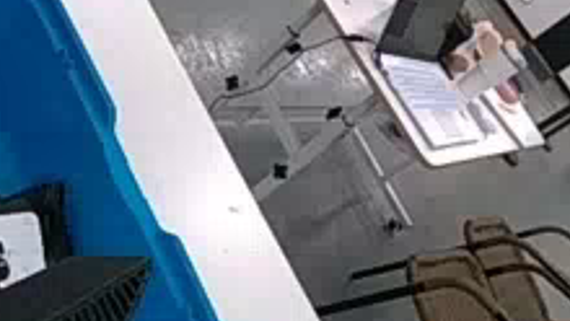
<question>How far into the scene is the point at (439, 242), counting from the camera? Roughly is fine. Write numbers in words.</question>
<answer>Nine feet</answer>
<question>How much distance lies between the point at (73, 154) and the point at (439, 130), point to point? Roughly is fine. Write numbers in words.</question>
<answer>Three feet</answer>
<question>Which one is closer to the lens, the point at (27, 174) or the point at (322, 265), in this image?</question>
<answer>The point at (27, 174)</answer>
<question>Need depth of the point at (439, 130) from the camera. Roughly is fine. Write numbers in words.</question>
<answer>Four feet</answer>
